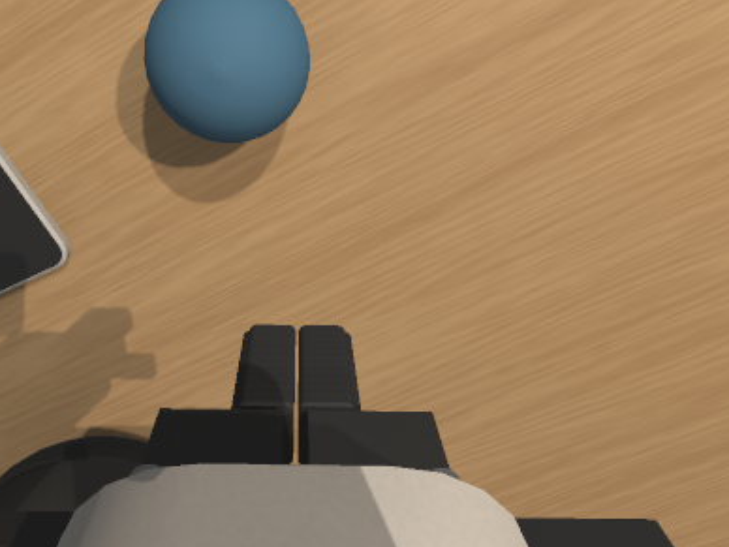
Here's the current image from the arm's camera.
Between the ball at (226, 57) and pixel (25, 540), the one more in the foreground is pixel (25, 540).
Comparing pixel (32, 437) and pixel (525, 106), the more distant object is pixel (32, 437).
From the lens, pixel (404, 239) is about 30 centimeters away.
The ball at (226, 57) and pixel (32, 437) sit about 29 centimeters from each other.
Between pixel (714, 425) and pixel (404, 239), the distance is 25 centimeters.
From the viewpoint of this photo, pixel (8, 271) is 27 centimeters away.
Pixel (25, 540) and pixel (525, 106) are 27 centimeters apart.
